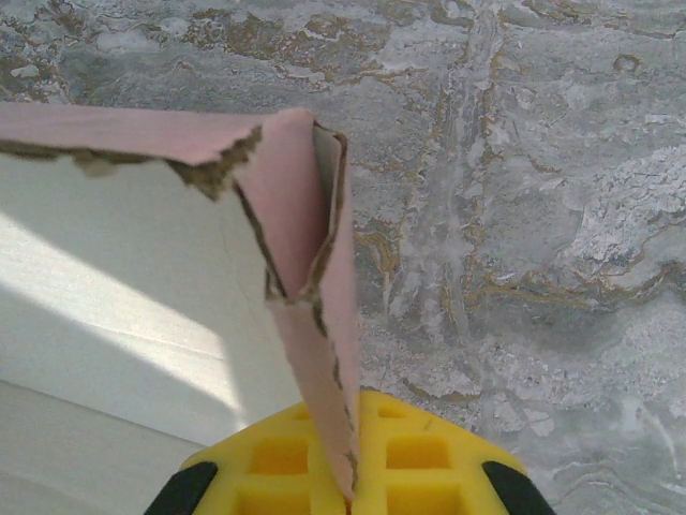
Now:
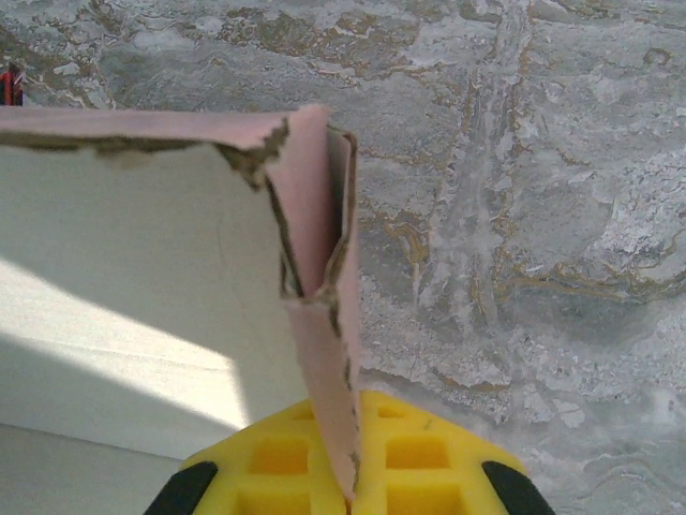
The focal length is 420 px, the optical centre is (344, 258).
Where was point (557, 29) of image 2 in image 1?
[529, 34]
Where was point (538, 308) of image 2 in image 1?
[509, 317]
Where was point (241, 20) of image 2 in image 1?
[208, 22]
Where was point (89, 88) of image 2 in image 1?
[49, 91]
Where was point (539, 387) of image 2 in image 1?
[509, 397]
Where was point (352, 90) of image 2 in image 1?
[321, 95]
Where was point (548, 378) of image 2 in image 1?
[518, 387]
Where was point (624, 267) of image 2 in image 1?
[594, 275]
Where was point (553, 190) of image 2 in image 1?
[524, 197]
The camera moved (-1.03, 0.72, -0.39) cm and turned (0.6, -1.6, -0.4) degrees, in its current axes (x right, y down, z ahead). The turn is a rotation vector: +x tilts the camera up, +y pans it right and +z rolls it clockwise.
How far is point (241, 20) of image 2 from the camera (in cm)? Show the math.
In image 1: (208, 22)
Lens distortion: small
Corrected for the turn = (208, 22) rotated by (-0.6, 1.6, 0.4) degrees = (223, 29)
Parallax in x = 223 - 241 = -18 px
Pixels from centre = 223 - 344 = -121 px
Depth = (focal length * move right - pixels from centre * move ahead) / parallax = (420 * (-1.03) - (-121) * (-0.39)) / (-18) = (-432.6 - 47.19) / (-18) = -479.79 / (-18) = 26.7 cm
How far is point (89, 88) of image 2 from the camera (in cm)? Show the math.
In image 1: (49, 91)
Lens distortion: small
Corrected for the turn = (49, 91) rotated by (-0.6, 1.6, 0.4) degrees = (68, 97)
Parallax in x = 68 - 89 = -21 px
Pixels from centre = 68 - 344 = -276 px
Depth = (focal length * move right - pixels from centre * move ahead) / parallax = (420 * (-1.03) - (-276) * (-0.39)) / (-21) = (-432.6 - 107.64) / (-21) = -540.24 / (-21) = 25.7 cm
